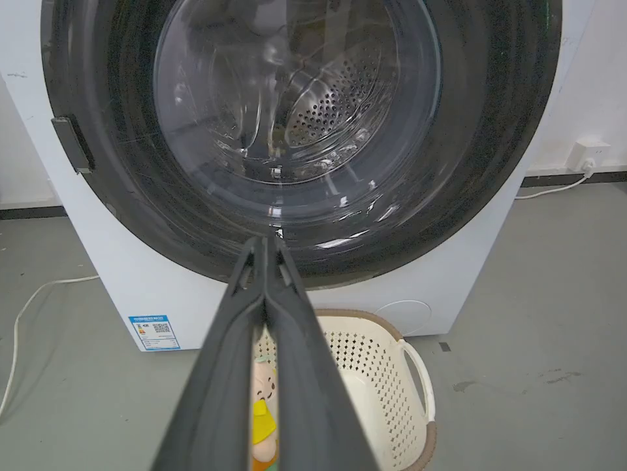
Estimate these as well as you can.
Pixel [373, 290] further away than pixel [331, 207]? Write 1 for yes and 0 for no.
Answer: 1
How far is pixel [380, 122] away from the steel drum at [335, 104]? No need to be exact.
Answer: 6 cm.
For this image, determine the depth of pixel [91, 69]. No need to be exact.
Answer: 27 cm.
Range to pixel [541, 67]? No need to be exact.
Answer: 30 cm.
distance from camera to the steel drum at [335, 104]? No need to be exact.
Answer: 39 cm.
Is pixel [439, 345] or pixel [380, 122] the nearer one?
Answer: Pixel [380, 122].
